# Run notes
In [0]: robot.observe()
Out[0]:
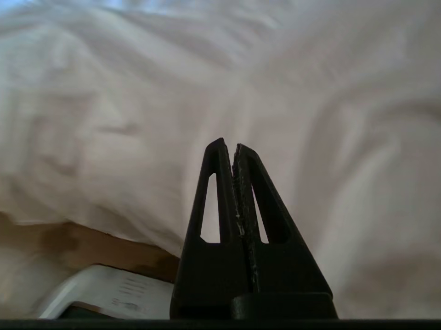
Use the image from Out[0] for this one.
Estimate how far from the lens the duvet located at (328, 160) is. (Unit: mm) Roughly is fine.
It's about 299 mm away.
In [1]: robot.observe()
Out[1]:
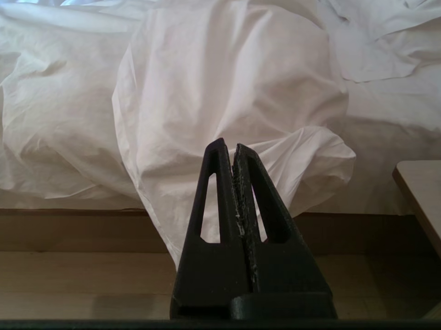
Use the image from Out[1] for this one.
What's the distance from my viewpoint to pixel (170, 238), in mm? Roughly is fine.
Its depth is about 367 mm.
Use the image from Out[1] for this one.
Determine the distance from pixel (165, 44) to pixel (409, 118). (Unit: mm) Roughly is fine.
Roughly 406 mm in a straight line.
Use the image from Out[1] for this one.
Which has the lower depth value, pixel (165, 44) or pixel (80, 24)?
It looks like pixel (165, 44) is nearer.
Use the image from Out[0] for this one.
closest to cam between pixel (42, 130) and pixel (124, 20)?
Closer: pixel (42, 130)
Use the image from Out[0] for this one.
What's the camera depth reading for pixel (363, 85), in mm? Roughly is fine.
It's about 319 mm away.
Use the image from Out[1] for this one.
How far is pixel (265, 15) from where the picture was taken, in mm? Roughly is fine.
I'd estimate 388 mm.
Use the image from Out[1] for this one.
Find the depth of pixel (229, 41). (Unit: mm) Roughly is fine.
Pixel (229, 41) sits about 380 mm away.
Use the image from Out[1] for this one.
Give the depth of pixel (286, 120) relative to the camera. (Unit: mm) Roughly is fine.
Pixel (286, 120) sits about 361 mm away.
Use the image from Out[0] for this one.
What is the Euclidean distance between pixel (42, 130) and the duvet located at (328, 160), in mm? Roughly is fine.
Straight line: 462 mm.
